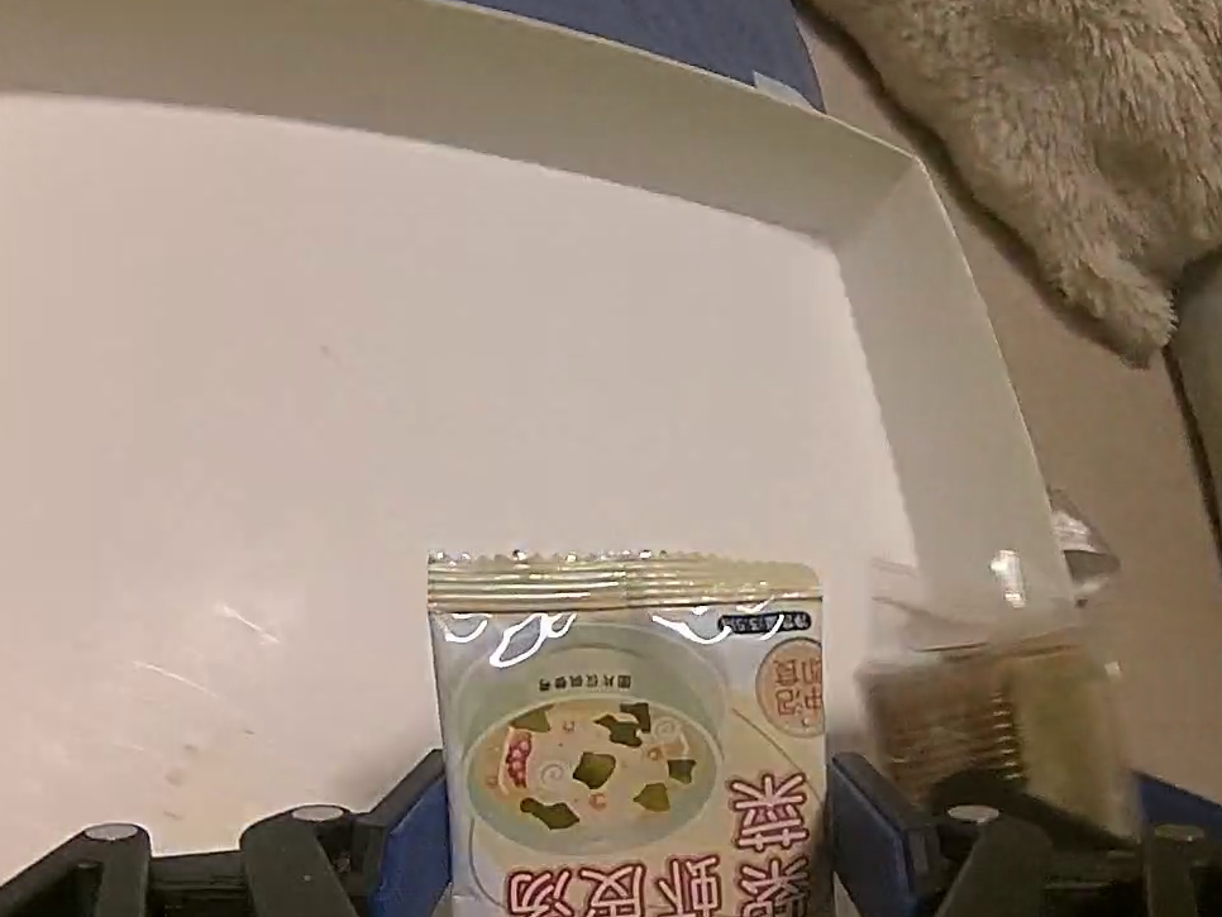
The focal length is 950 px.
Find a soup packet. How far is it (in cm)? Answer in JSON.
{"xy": [631, 711], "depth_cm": 13.0}
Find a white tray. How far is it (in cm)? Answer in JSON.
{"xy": [189, 294], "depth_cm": 21.4}
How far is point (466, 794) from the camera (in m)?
0.125
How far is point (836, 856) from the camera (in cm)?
13.1
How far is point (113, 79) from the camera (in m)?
0.214
